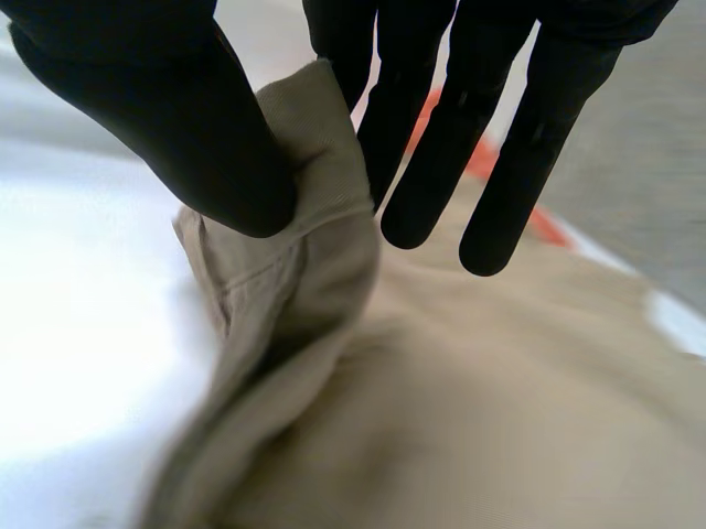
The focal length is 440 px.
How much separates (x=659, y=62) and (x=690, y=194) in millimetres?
203

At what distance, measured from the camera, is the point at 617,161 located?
66.2 cm

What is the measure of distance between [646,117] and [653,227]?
164 mm

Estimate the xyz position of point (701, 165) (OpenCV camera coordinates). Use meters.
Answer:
(0.466, -0.126, 0.570)

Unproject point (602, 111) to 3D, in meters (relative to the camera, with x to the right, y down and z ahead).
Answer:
(0.404, -0.238, 0.686)

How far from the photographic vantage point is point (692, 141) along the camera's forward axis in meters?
0.580

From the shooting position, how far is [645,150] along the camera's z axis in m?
0.628

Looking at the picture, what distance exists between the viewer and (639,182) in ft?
2.079

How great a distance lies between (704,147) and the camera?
56.8 cm

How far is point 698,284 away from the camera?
0.564 metres

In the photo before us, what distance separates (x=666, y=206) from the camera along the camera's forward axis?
1.971 ft

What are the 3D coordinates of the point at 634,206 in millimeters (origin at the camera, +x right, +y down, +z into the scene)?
(421, -80, 635)

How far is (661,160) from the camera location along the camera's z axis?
610 mm

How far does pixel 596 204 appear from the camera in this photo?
685mm
